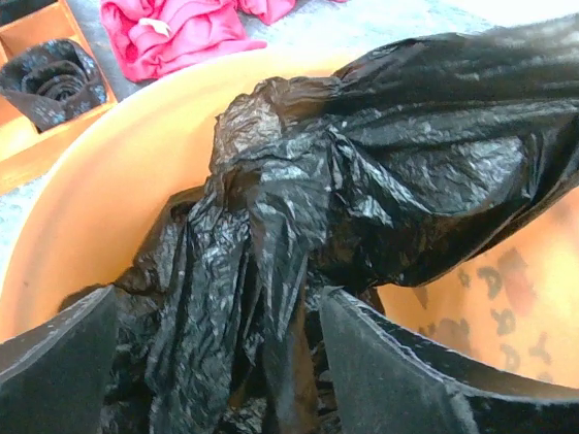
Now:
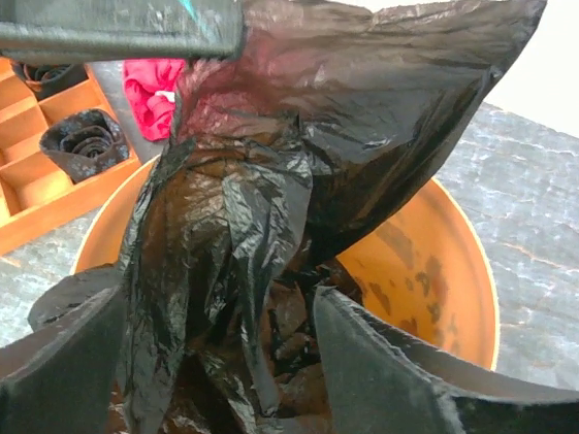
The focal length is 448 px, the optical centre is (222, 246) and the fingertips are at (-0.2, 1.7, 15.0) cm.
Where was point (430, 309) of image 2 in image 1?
[498, 317]
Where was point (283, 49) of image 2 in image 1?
out of view
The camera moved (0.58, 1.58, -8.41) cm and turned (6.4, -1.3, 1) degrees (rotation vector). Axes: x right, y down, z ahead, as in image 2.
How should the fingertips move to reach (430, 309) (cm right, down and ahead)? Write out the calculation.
Match in image 1: (498, 317)
Lens distortion: small
With the camera's turn undone = (498, 317) rotated by (-6.4, 1.3, -1) degrees = (521, 366)
Shift in x = 521 − 430 = 91 px
Pixels from centre = 521 − 222 = 299 px
Depth = (focal length × move right − pixels from centre × move ahead) / shift = (448 × 0.58 − 299 × (-8.41)) / 91 = (259.84 − (-2514.59)) / 91 = 2774.43 / 91 = 30.5 cm
Right of the camera = (x − centre x) × depth / focal length = (430 − 222) × 30.5 / 448 = 14.2 cm
Down from the camera = (y − centre y) × depth / focal length = (309 − 246) × 30.5 / 448 = 4.3 cm
From the fingertips = (right, down, depth) − fingertips = (14.2, 4.3, 30.5) − (-0.2, 1.7, 15.0) = (14.4, 2.6, 15.5) cm
Is that point where the fingertips would close? no
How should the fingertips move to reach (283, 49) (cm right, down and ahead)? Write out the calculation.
Match in image 1: out of view, so can't triangulate
Depth ≈ 15.4 cm
Right of the camera = (x − centre x) × depth / focal length = (283 − 222) × 15.4 / 448 = 2.1 cm
Down from the camera = (y − centre y) × depth / focal length = (49 − 246) × 15.4 / 448 = -6.8 cm
From the fingertips = (right, down, depth) − fingertips = (2.1, -6.8, 15.4) − (-0.2, 1.7, 15.0) = (2.3, -8.5, 0.4) cm
Is that point where the fingertips would close? no
